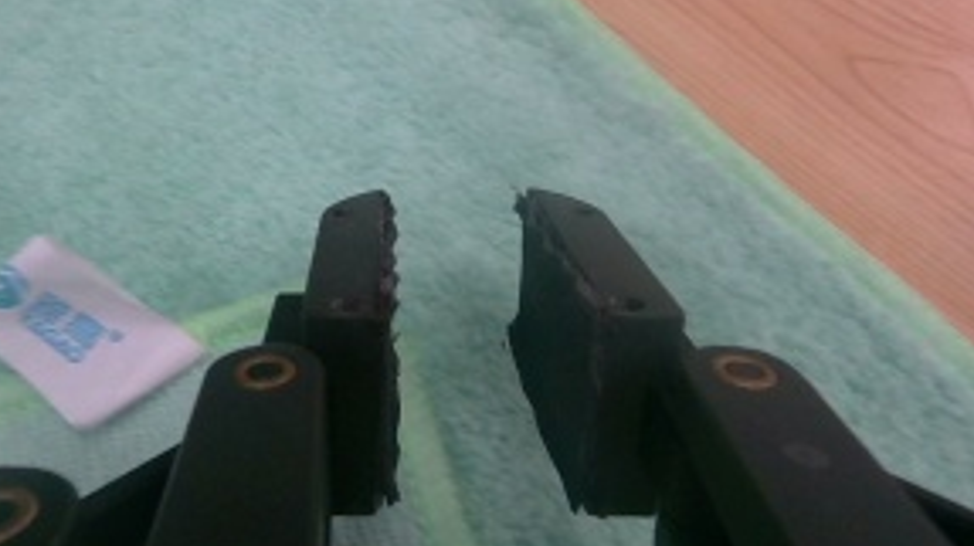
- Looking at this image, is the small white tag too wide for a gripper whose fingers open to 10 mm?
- yes
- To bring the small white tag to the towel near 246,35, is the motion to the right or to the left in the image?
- right
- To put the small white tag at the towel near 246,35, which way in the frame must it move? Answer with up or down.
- up
